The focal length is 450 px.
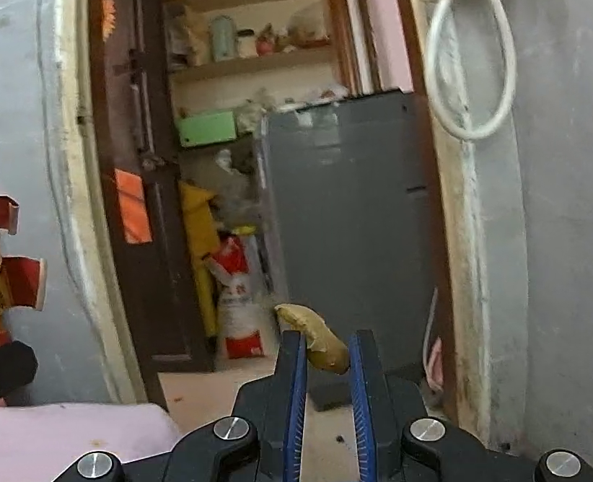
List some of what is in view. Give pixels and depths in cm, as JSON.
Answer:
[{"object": "grey appliance", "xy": [348, 216], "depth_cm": 115.3}, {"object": "small yellowish-brown scrap", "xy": [319, 332], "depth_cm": 12.6}, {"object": "open doorway", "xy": [254, 72], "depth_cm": 198.9}]

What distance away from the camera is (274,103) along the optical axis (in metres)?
1.978

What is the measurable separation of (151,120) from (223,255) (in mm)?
576

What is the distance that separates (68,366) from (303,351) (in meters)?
0.848

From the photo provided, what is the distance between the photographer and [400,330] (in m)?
1.206

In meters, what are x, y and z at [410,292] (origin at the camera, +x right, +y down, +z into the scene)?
(0.314, 0.144, 1.194)

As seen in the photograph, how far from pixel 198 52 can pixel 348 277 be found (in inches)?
54.00

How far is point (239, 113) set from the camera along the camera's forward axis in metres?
1.910

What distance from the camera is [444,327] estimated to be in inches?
36.86

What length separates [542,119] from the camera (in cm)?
65.2

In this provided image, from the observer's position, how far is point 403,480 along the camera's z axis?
0.068m

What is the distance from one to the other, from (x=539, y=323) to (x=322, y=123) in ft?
2.332

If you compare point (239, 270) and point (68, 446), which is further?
point (239, 270)

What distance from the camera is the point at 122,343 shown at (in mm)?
812

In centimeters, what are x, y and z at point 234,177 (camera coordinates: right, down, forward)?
(-25.1, -25.2, 175.8)

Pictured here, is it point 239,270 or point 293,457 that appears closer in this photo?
point 293,457

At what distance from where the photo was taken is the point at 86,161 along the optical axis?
758 millimetres

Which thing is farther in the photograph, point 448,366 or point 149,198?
point 149,198
